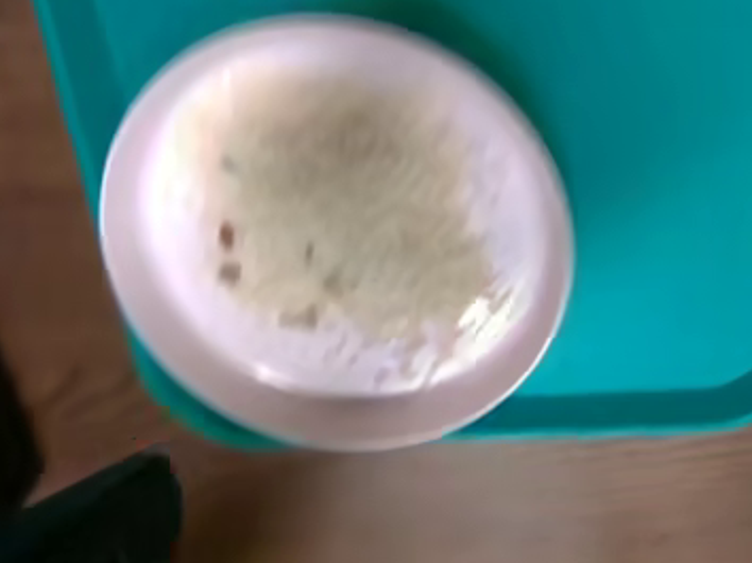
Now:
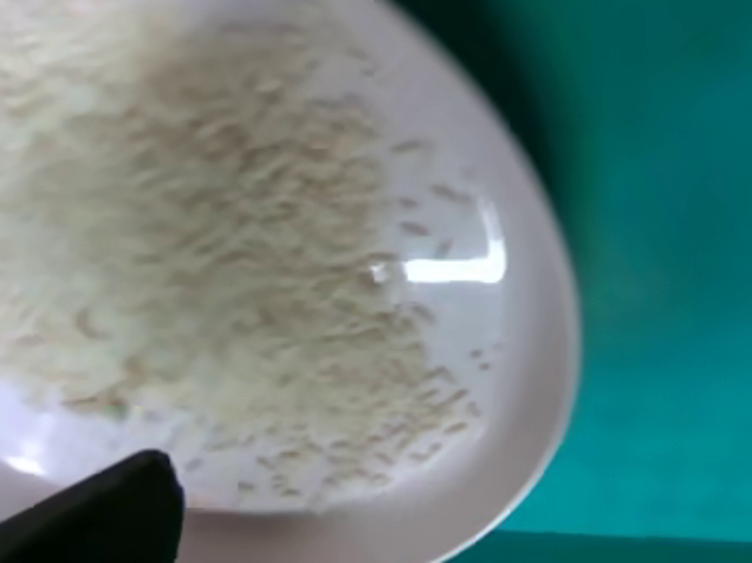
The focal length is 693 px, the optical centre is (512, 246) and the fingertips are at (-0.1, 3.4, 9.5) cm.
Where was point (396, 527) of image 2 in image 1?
[470, 388]
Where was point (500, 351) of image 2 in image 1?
[530, 257]
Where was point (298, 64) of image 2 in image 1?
[420, 108]
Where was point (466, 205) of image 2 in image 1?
[504, 172]
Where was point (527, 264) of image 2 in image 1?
[538, 200]
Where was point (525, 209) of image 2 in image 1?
[534, 165]
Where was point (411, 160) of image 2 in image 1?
[476, 151]
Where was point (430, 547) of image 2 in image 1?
[494, 393]
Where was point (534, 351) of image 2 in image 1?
[548, 254]
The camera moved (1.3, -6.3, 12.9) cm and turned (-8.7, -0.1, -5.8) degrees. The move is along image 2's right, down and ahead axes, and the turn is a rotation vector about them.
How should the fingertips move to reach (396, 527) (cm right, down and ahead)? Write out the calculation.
Same point in image 1: (470, 388)
Lens distortion: small
Corrected for the turn = (470, 388) rotated by (8.7, 0.1, 5.8) degrees = (463, 276)
Parallax in y = 276 - 527 = -251 px
Pixels from centre = 276 - 246 = 30 px
Depth = (focal length * move down - pixels from centre * move ahead) / parallax = (693 * (-6.3) - 30 * 12.9) / (-251) = (-4365.9 - 387) / (-251) = -4752.9 / (-251) = 18.9 cm
Right of the camera = (x - centre x) * depth / focal length = (396 - 512) * 18.9 / 693 = -3.2 cm
Down from the camera = (y - centre y) * depth / focal length = (527 - 246) * 18.9 / 693 = 7.7 cm
Offset = (right, down, depth) - fingertips = (-3.2, 7.7, 18.9) - (-0.1, 3.4, 9.5) = (-3.1, 4.3, 9.4) cm
Is that point where the fingertips would close? no
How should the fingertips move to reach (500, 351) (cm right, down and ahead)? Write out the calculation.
Same point in image 1: (530, 257)
Lens distortion: small
Corrected for the turn = (530, 257) rotated by (8.7, 0.1, 5.8) degrees = (536, 153)
Parallax in y = 153 - 351 = -198 px
Pixels from centre = 153 - 246 = -93 px
Depth = (focal length * move down - pixels from centre * move ahead) / parallax = (693 * (-6.3) - (-93) * 12.9) / (-198) = (-4365.9 - (-1199.7)) / (-198) = -3166.2 / (-198) = 16.0 cm
Right of the camera = (x - centre x) * depth / focal length = (500 - 512) * 16.0 / 693 = -0.3 cm
Down from the camera = (y - centre y) * depth / focal length = (351 - 246) * 16.0 / 693 = 2.4 cm
Offset = (right, down, depth) - fingertips = (-0.3, 2.4, 16.0) - (-0.1, 3.4, 9.5) = (-0.2, -1.0, 6.5) cm
Is that point where the fingertips would close? no
